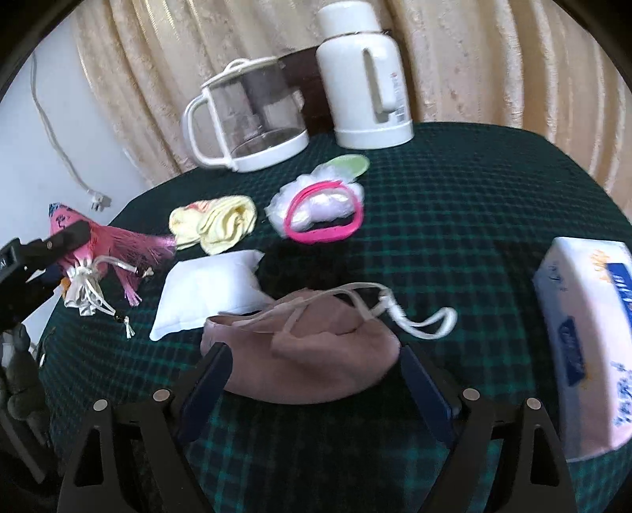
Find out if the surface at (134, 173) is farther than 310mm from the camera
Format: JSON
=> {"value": true}
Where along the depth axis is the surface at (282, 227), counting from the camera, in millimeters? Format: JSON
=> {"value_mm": 202}
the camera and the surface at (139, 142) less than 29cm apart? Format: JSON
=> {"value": false}
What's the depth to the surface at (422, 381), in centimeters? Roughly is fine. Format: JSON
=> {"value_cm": 8}
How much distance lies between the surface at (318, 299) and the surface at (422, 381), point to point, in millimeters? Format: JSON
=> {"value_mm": 77}
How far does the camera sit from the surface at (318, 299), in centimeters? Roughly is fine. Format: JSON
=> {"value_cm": 14}
